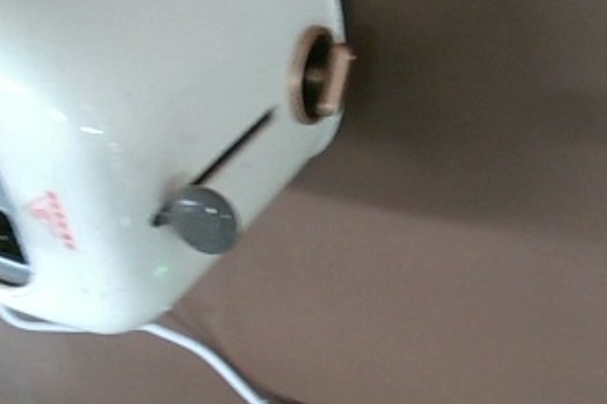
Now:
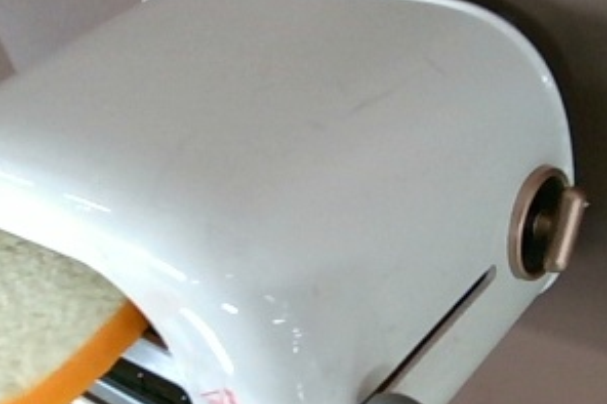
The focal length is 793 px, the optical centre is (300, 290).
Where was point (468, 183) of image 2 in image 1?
[253, 27]
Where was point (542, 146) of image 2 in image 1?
[314, 8]
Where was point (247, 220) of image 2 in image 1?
[64, 35]
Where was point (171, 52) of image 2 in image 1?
out of view
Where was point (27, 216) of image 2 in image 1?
out of view
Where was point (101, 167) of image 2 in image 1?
out of view
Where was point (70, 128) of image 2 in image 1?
out of view
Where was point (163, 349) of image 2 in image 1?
out of view
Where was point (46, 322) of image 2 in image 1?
out of view
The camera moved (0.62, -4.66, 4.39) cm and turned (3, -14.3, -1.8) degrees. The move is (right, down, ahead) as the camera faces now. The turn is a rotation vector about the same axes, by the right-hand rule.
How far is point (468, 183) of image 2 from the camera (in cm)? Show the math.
Match in image 1: (253, 27)
Lens distortion: small
Corrected for the turn = (253, 27) rotated by (-3, 14.3, 1.8) degrees = (460, 70)
Disparity in y = 70 − 183 = -113 px
Pixels from centre = 70 − 290 = -220 px
Depth = (focal length × move down − pixels from centre × move ahead) / disparity = (793 × (-4.66) − (-220) × 4.39) / (-113) = (-3695.38 − (-965.8)) / (-113) = -2729.58 / (-113) = 24.2 cm
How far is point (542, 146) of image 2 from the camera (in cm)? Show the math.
Match in image 1: (314, 8)
Lens distortion: small
Corrected for the turn = (314, 8) rotated by (-3, 14.3, 1.8) degrees = (524, 48)
Disparity in y = 48 − 146 = -98 px
Pixels from centre = 48 − 290 = -242 px
Depth = (focal length × move down − pixels from centre × move ahead) / disparity = (793 × (-4.66) − (-242) × 4.39) / (-98) = (-3695.38 − (-1062.38)) / (-98) = -2633 / (-98) = 26.9 cm
